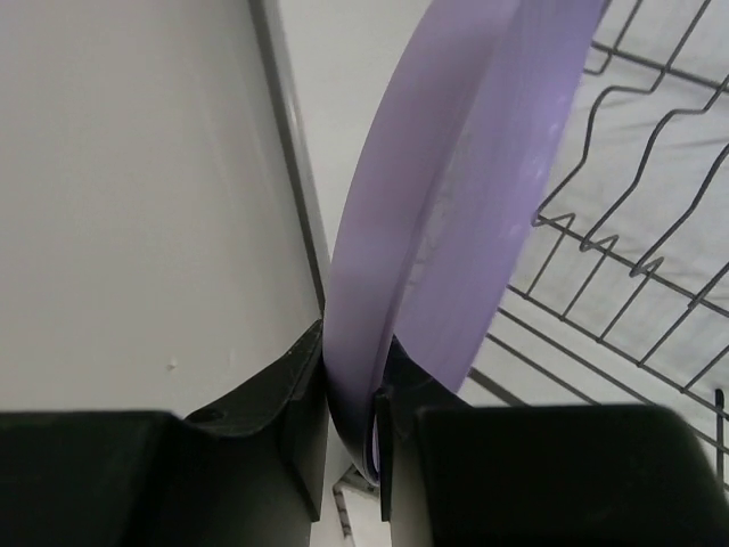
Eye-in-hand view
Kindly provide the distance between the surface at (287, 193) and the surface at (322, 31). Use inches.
7.8 in
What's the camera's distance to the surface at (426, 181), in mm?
78 mm
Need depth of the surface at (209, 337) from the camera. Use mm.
463 mm
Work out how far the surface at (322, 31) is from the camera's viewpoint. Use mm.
382 mm
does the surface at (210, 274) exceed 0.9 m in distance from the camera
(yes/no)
no
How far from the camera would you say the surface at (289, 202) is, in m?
0.541 m
